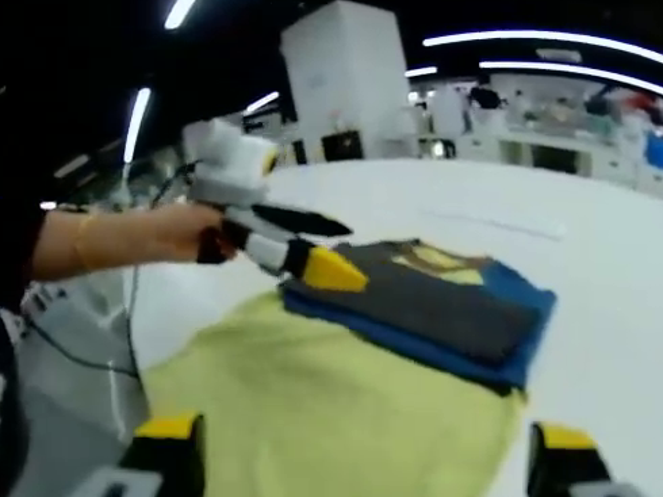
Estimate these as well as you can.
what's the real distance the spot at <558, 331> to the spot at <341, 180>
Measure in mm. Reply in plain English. The spot at <558, 331> and the spot at <341, 180> sit about 929mm from each other.
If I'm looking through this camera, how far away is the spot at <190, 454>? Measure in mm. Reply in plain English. The distance from the camera to the spot at <190, 454> is 66mm.
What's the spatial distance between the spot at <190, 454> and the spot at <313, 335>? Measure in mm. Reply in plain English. A straight line from the spot at <190, 454> to the spot at <313, 335> would be 239mm long.
